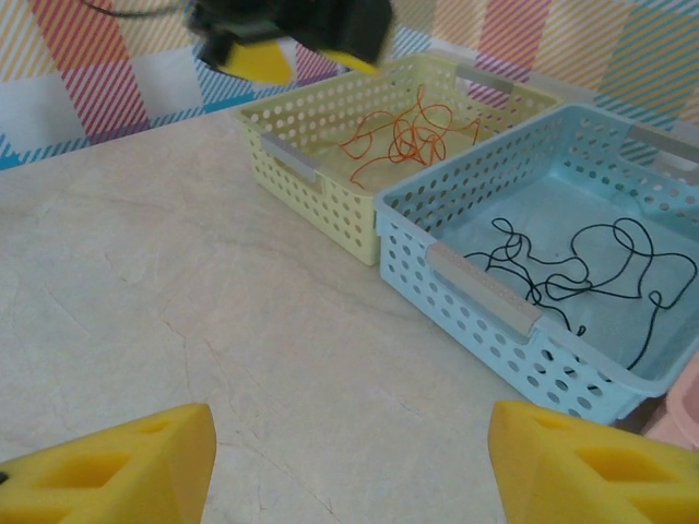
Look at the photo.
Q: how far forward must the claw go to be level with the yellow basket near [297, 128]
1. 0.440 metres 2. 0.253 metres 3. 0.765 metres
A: 1
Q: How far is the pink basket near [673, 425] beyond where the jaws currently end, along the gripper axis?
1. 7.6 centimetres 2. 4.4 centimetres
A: 1
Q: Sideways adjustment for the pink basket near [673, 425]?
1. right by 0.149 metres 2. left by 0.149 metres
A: 1
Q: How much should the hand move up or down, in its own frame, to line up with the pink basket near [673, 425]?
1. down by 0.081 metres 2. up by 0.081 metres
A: 1
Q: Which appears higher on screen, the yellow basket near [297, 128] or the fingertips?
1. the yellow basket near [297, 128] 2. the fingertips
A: 1
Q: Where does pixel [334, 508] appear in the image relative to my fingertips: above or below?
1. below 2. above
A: 1
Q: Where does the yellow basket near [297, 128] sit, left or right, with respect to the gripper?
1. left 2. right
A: 1
